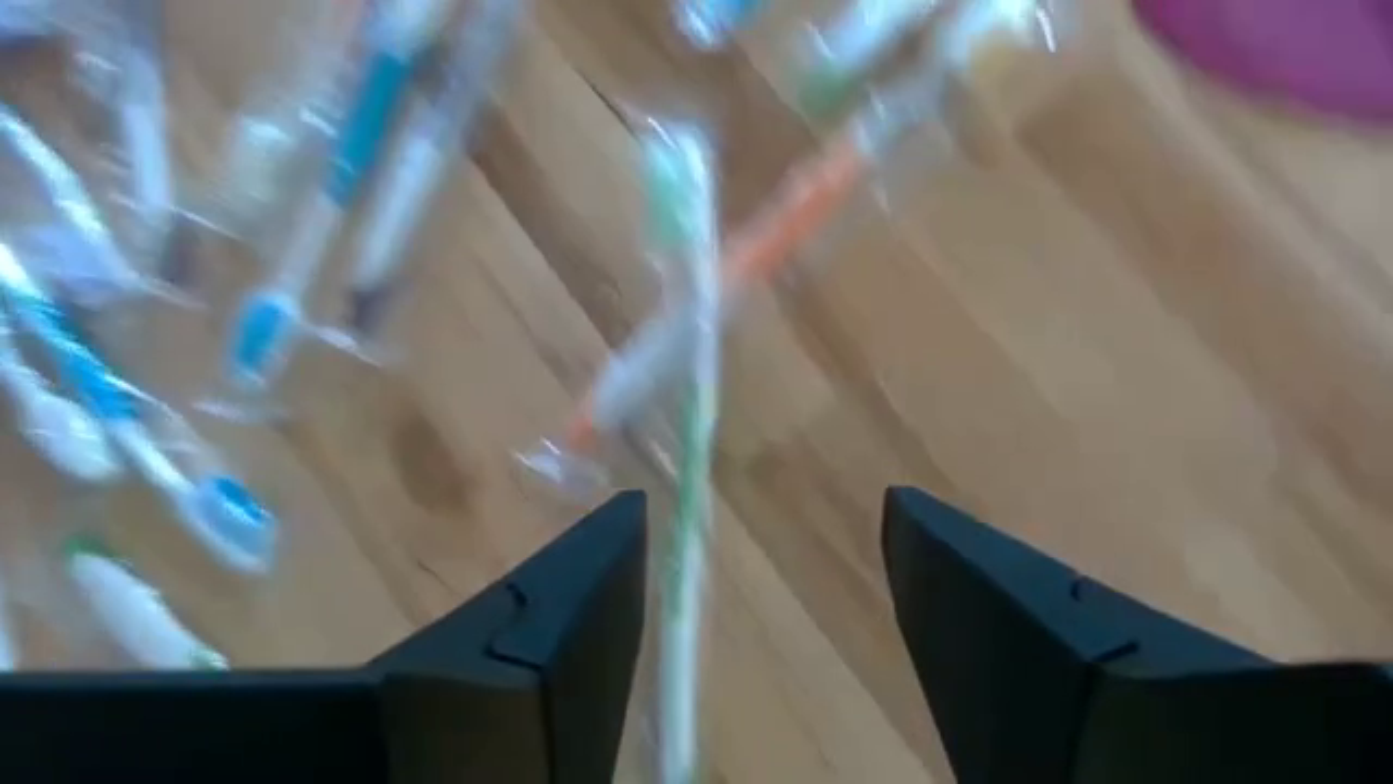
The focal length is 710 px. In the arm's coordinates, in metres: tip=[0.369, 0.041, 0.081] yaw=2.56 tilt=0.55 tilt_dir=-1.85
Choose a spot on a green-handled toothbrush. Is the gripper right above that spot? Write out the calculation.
Green-handled toothbrush: at (699, 362)
Going straight down, the gripper lands at: (807, 509)
Gap right in the image ≈ -0.030 m
Gap up in the image ≈ 0.042 m
Image right, in the arm's axes = (cos(yaw), sin(yaw)) = (cos(2.56), sin(2.56)) = (-0.836, 0.549)
Image up, in the arm's axes = (-sin(yaw), cos(yaw)) = (-0.549, -0.836)
Move = gap right × image right + gap up × image up = -0.030 × (-0.836, 0.549) + 0.042 × (-0.549, -0.836) = (0.002, -0.052) m
Target = tip + move = (0.369, 0.041) + (0.002, -0.052) = (0.371, -0.011) m
Distance to move = √(0.002² + (-0.052)²) = 0.052 m
Lined up (within 0.02 m)? 0.052 ≥ 0.02, so no
